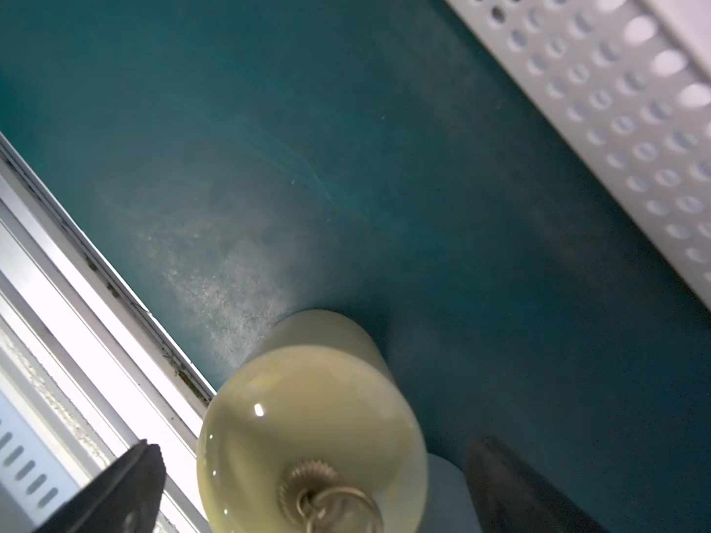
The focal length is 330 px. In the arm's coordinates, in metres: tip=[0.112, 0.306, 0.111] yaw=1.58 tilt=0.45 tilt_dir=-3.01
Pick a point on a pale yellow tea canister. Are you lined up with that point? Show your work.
Pale yellow tea canister: pixel (312, 408)
Where the gripper would land: (312, 450)
Offset right in the image ≈ -0.001 m
Offset up in the image ≈ 0.012 m
Image right, in the arm's axes = (cos(yaw), sin(yaw)) = (cos(1.58), sin(1.58)) = (-0.009, 1.000)
Image up, in the arm's axes = (-sin(yaw), cos(yaw)) = (-1.000, -0.009)
Move = offset right × image right + offset up × image up = -0.001 × (-0.009, 1.000) + 0.012 × (-1.000, -0.009) = (-0.012, -0.001) m
Target = tip + move = (0.112, 0.306) + (-0.012, -0.001) = (0.100, 0.305) m
Length of the move = √((-0.012)² + (-0.001)²) = 0.012 m
Lined up (within 0.02 m)? 0.012 < 0.02, so yes
